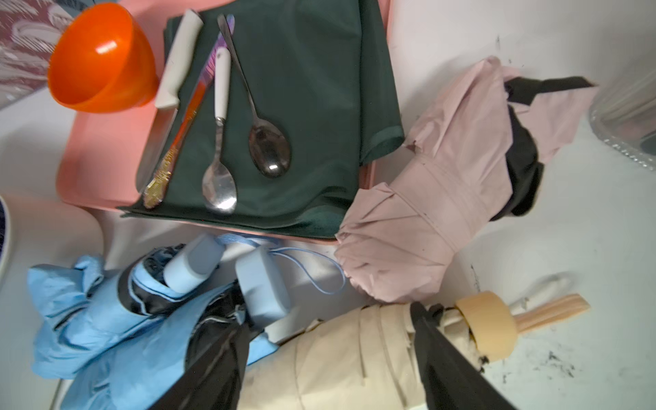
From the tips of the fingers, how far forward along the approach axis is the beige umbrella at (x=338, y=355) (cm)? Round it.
2
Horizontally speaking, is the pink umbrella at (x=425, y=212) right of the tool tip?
Yes.
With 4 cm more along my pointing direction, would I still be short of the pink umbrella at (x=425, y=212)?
Yes.
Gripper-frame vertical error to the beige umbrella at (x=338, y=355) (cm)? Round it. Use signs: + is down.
5
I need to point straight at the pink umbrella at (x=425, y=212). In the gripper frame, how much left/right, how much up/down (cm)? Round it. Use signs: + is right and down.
6, -2
